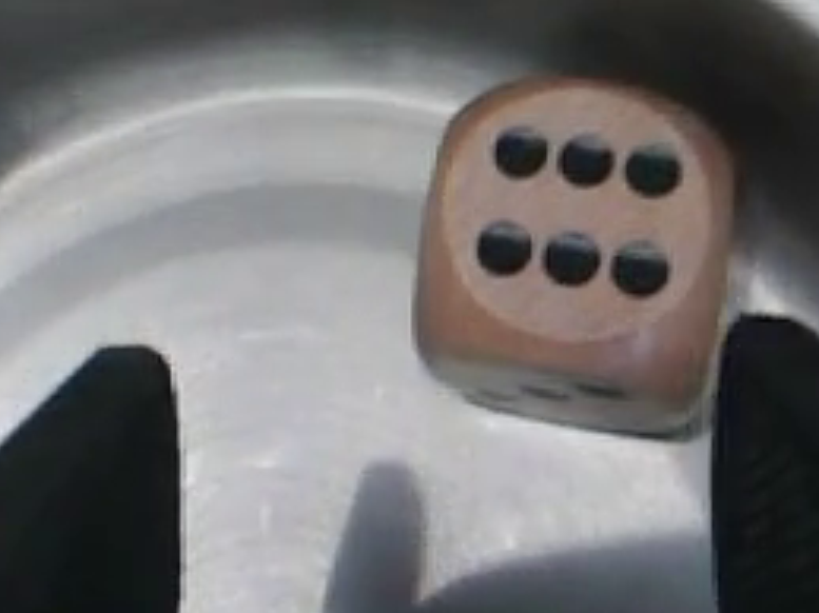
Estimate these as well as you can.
the die at (570, 270) span across: 0.028 metres.
